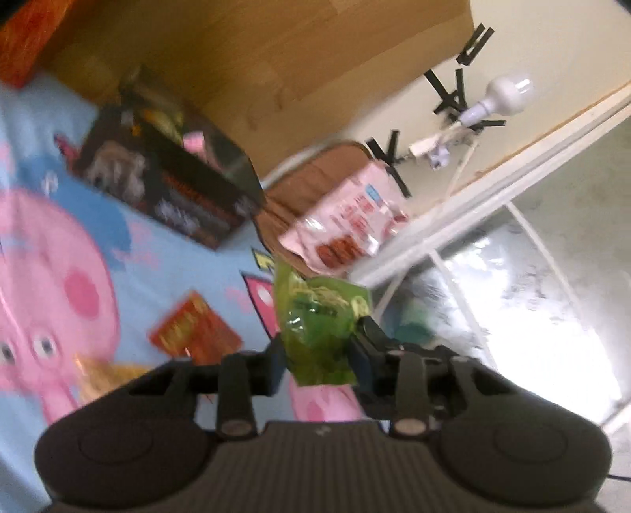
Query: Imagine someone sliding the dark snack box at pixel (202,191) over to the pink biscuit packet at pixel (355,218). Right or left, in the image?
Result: Right
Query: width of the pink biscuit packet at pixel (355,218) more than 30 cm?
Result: Nope
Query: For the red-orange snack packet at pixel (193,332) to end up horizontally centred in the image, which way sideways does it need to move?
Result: Right
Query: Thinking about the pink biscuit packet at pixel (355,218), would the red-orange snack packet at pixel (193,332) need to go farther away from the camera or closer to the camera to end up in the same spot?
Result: Farther
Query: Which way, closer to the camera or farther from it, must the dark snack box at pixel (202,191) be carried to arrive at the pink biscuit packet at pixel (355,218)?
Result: Farther
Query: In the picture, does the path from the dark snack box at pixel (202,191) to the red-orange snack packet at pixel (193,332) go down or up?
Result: Down
